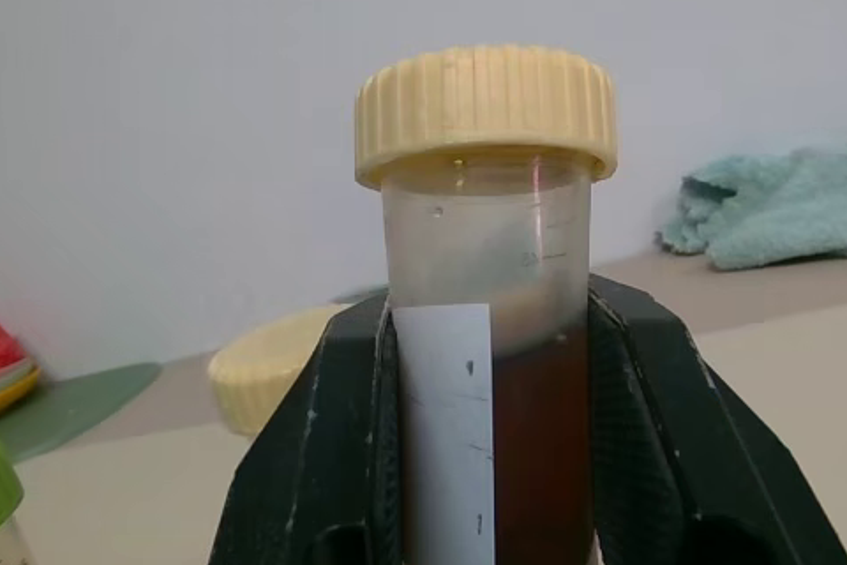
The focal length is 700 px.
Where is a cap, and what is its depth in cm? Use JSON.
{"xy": [487, 113], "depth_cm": 7.5}
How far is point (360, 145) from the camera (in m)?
0.09
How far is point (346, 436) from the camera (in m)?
0.07
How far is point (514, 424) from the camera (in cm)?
7.7
